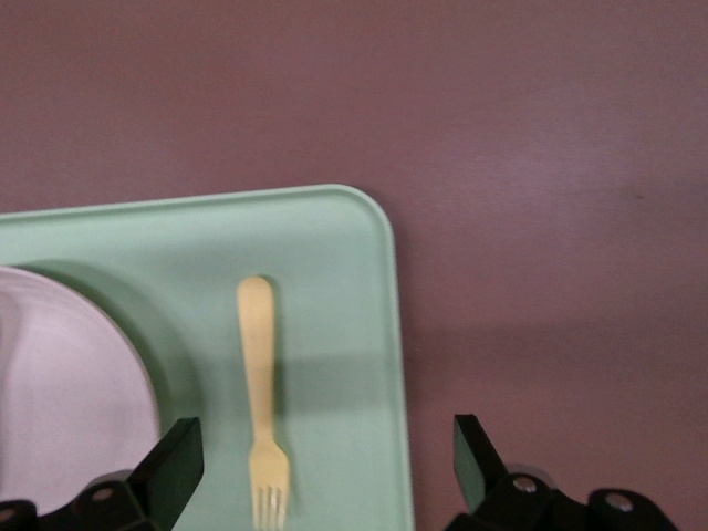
depth of the plate at 66,387

Around 10.8 inches.

If I'm looking through this camera, how far away is the fork at 259,387?

Approximately 10.3 inches.

i need the depth for the tray at 332,256

Somewhere near 10.0 inches.

Where along the depth axis is the spot at 648,370, counting from the camera?

Maybe 9.7 inches.

